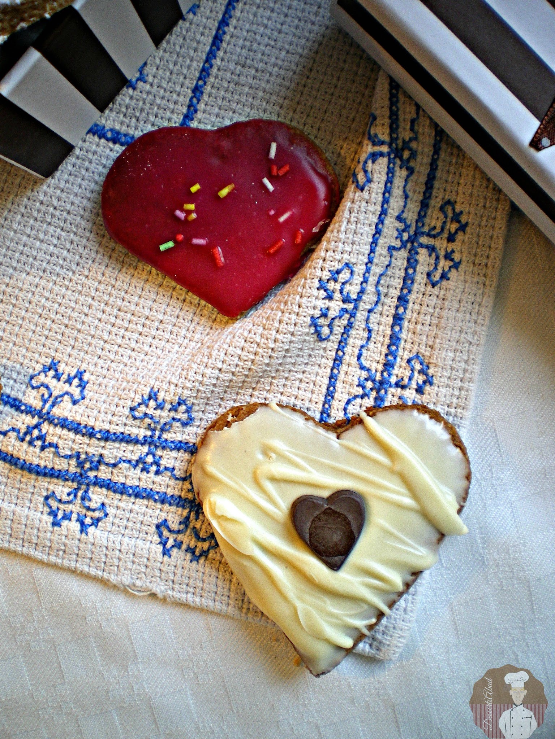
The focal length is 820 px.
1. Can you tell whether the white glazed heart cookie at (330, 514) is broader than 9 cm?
nope
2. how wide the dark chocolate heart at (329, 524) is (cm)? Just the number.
2.0
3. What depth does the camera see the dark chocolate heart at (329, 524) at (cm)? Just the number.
22.2
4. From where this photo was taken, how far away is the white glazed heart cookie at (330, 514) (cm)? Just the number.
22.2
